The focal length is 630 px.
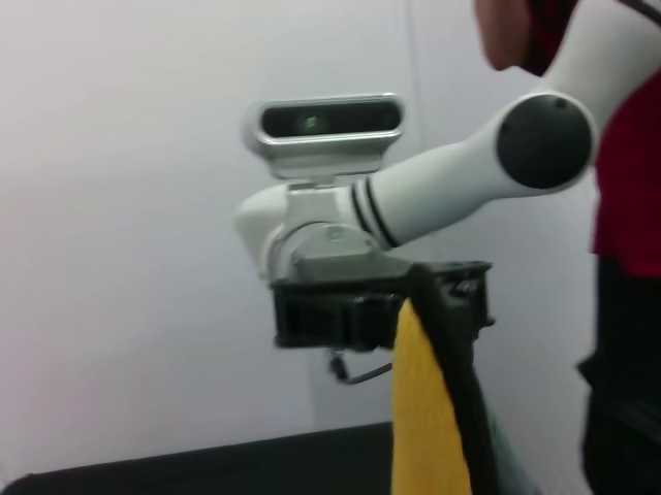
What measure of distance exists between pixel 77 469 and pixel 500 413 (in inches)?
30.13

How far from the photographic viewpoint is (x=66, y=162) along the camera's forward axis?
2.421 ft

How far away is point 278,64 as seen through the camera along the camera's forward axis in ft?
2.62

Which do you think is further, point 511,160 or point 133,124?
point 133,124

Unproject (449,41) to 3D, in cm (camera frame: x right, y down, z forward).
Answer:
(23.0, -38.3, 115.8)

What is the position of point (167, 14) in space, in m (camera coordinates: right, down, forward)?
(-0.184, -0.280, 0.751)

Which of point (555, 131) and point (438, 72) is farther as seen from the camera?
point (438, 72)

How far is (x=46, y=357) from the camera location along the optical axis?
2.467ft

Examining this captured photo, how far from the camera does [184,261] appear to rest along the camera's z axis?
775 mm

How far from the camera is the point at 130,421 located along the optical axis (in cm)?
77.8

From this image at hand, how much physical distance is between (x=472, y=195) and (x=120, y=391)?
0.53m

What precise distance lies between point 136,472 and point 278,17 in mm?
585

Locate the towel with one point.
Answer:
(426,413)

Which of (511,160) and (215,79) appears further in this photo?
(215,79)

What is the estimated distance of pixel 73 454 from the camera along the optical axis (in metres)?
0.77

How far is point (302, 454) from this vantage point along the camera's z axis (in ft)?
2.52

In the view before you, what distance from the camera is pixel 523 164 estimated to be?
402mm

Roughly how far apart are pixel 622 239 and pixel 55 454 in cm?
79.9
